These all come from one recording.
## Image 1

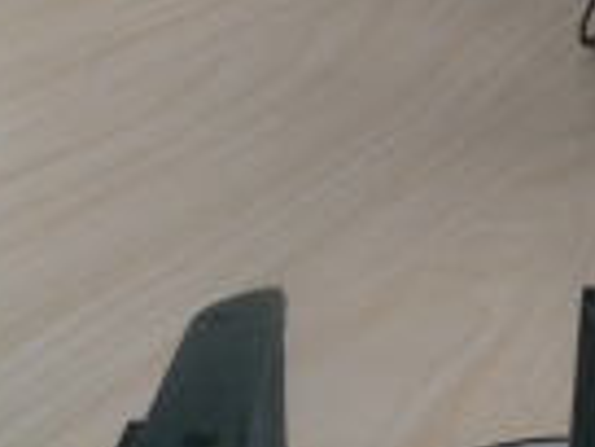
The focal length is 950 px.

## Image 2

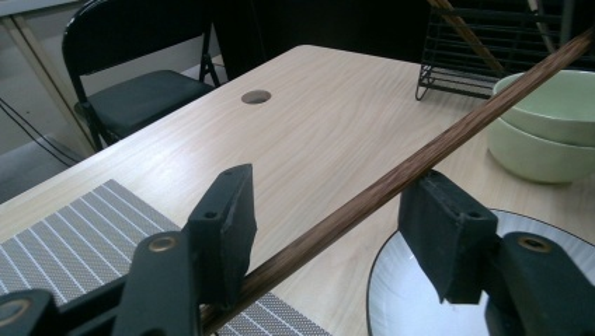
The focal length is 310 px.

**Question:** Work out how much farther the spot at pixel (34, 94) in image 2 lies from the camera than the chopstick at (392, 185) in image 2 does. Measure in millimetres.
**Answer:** 1087 millimeters

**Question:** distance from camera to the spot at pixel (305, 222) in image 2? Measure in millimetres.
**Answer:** 293 millimeters

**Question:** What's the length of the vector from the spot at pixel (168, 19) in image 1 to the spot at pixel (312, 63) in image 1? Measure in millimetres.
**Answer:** 59 millimeters

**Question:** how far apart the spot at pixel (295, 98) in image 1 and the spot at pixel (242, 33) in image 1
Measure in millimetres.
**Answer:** 45 millimeters

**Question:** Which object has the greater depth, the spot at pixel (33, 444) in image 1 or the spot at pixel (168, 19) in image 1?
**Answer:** the spot at pixel (168, 19) in image 1

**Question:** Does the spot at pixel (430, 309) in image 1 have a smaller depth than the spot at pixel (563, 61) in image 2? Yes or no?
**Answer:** no

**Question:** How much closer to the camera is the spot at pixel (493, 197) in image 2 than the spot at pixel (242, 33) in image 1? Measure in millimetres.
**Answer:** 79 millimeters

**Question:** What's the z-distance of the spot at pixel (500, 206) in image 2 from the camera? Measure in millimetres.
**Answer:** 295 millimeters

